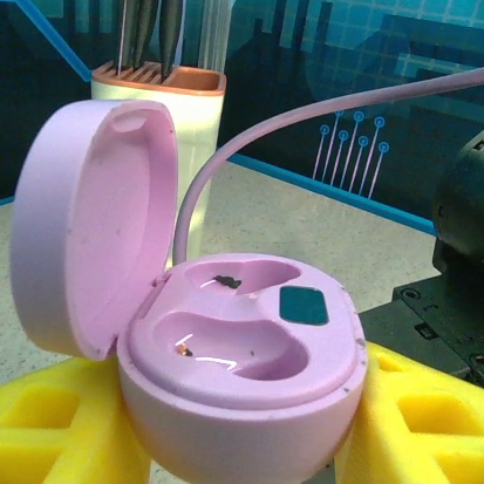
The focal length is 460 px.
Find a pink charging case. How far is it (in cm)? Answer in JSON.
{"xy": [240, 348], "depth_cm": 7.5}
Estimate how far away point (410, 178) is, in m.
0.763
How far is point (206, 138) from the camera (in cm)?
45.7
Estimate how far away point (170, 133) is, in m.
0.094
